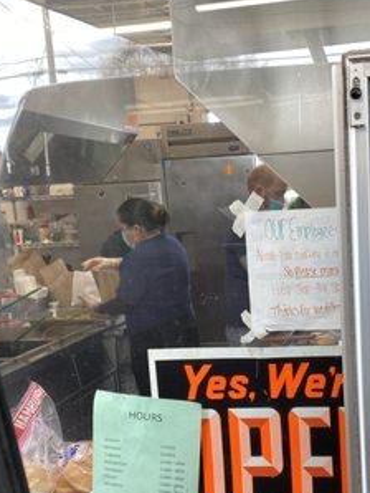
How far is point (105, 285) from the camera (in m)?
1.45
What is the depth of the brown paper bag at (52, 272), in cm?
147.0
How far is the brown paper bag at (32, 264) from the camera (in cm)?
148.2
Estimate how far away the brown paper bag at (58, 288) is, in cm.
147.1
